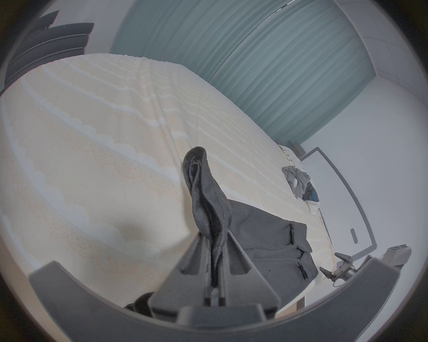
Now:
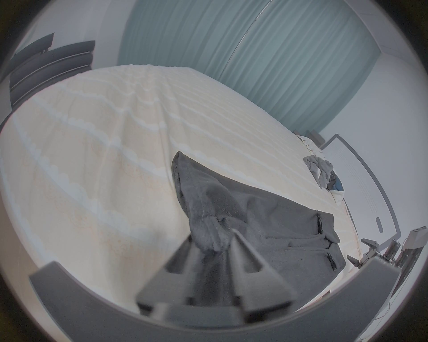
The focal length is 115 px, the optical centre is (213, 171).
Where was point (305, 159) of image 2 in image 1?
[283, 169]
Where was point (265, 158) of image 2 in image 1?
[242, 167]
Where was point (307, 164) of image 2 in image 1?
[285, 174]
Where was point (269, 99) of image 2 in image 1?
[256, 106]
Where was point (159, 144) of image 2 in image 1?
[130, 146]
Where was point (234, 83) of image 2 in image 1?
[224, 87]
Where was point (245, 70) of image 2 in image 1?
[237, 75]
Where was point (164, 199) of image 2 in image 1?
[128, 206]
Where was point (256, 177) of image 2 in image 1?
[230, 186]
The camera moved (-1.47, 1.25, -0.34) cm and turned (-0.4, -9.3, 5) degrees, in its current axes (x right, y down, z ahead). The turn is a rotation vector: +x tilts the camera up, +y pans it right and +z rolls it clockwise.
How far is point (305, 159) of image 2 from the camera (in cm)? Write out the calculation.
Same point in image 1: (283, 169)
Lens distortion: too large to triangulate
Estimated depth ≈ 59.7 cm
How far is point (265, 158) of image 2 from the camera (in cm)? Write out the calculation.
Same point in image 1: (242, 167)
Lens distortion: small
Without the rotation = (242, 167) rotated by (0.4, 9.3, -5) degrees = (262, 162)
Parallax in y = 162 - 158 = 4 px, too small to triangulate
Estimated depth ≈ 31.5 cm
